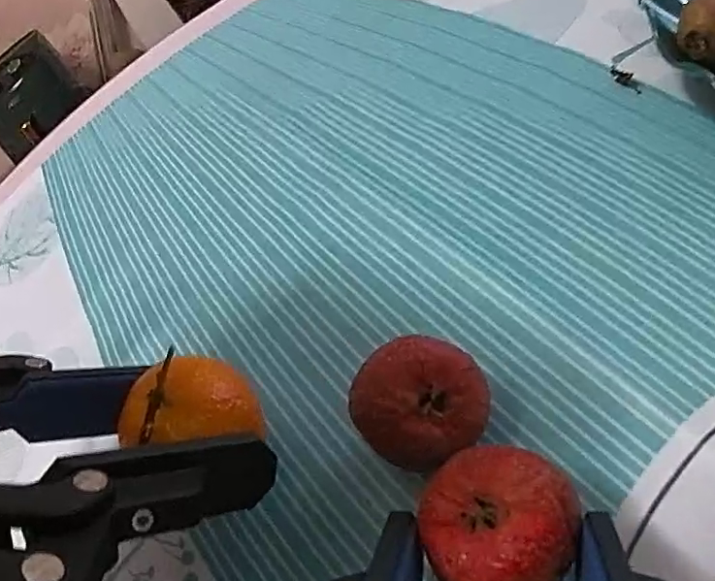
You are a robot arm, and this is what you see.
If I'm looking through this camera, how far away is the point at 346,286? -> 19.5 centimetres.
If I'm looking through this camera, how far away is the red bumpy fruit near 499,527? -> 10.1 centimetres.
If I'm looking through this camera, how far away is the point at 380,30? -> 30.0 centimetres.
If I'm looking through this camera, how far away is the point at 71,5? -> 134.0 centimetres.
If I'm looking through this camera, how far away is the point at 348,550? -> 14.2 centimetres.
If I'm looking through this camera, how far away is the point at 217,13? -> 41.9 centimetres.
